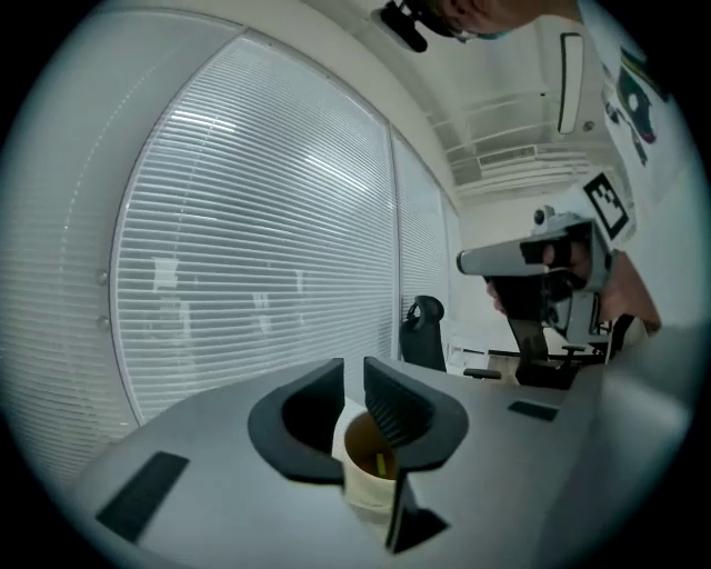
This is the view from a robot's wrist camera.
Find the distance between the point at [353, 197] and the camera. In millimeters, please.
690 millimeters.
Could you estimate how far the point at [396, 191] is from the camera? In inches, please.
37.6 inches.
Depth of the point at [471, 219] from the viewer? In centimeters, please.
264.7 centimeters.
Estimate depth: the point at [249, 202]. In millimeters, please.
397 millimeters.
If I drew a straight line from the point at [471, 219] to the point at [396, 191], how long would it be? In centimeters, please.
262.4 centimeters.
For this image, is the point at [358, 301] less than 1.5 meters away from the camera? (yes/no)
Yes.
